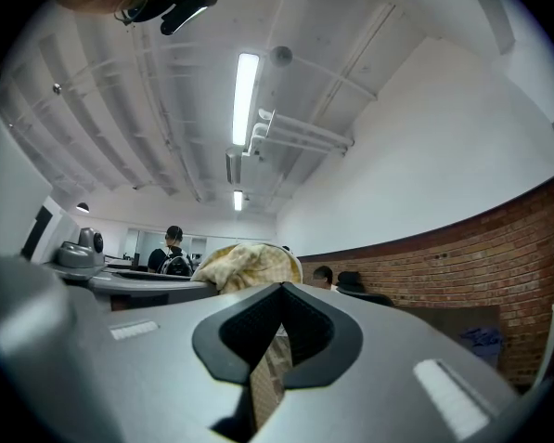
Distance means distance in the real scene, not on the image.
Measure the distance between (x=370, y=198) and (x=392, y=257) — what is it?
0.71 metres

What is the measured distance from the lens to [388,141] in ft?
3.69

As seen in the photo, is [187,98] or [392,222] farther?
[187,98]

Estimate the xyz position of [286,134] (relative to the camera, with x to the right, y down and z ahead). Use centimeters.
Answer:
(10.9, -110.6, 159.8)

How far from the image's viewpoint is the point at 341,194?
1.91m

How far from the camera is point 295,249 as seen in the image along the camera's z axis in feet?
11.41

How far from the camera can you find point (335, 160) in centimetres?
206.1

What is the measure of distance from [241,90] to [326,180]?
72.77 inches

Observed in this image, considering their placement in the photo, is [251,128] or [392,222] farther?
[251,128]

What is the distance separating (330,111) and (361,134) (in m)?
0.52

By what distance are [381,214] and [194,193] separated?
4.58 m

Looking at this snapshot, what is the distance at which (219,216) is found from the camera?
15.957 ft

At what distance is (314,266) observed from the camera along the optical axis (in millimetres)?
2781

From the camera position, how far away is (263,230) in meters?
5.13

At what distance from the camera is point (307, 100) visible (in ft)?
4.99

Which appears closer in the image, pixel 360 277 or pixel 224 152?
pixel 360 277

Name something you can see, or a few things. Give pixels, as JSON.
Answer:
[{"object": "cloth", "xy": [248, 264]}]

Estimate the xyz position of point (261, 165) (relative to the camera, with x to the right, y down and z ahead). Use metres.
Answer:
(-0.262, -0.903, 2.179)
